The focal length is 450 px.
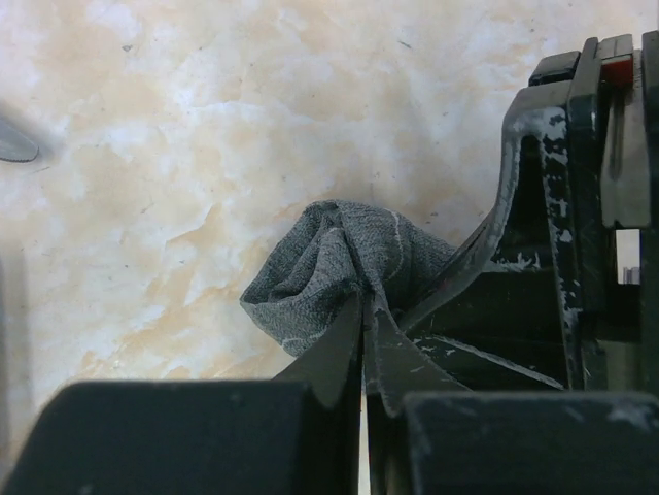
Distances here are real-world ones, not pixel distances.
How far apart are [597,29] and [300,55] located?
154mm

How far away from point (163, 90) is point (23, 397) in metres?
0.143

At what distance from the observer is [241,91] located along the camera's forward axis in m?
0.209

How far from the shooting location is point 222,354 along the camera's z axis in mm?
194

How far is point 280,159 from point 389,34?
8.2 cm

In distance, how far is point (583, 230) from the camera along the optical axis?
89 millimetres

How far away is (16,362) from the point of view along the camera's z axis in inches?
7.54

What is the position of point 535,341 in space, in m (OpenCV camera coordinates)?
(0.062, 0.028, 0.129)

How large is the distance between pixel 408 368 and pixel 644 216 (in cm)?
4.9

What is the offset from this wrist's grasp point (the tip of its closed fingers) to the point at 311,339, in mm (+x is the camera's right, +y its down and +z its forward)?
(-18, 13, 7)

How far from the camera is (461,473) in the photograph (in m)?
0.029

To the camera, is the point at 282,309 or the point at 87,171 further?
the point at 87,171

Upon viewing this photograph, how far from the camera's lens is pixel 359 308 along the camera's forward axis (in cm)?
12.8

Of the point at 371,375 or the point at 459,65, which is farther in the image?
the point at 459,65

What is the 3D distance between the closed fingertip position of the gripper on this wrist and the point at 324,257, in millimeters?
21

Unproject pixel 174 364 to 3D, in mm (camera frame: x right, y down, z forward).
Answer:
(-65, 49, 193)

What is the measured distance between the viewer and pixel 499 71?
0.213 metres

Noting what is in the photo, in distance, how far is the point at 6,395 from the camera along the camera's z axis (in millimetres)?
190

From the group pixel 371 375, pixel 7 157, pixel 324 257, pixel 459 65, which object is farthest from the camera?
pixel 459 65

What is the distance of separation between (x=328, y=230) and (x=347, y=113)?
0.247 ft

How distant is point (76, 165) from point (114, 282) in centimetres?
5.4

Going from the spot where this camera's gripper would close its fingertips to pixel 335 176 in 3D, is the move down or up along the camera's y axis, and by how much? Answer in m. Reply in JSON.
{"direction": "up", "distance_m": 0.052}

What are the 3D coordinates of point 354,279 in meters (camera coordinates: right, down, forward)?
(0.009, 0.011, 0.146)

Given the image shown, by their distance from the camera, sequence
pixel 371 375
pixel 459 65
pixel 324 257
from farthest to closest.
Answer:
pixel 459 65 > pixel 324 257 > pixel 371 375

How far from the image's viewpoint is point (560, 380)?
12.2 cm

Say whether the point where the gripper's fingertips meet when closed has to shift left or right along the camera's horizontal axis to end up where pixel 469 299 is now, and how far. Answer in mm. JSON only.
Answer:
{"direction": "right", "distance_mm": 30}
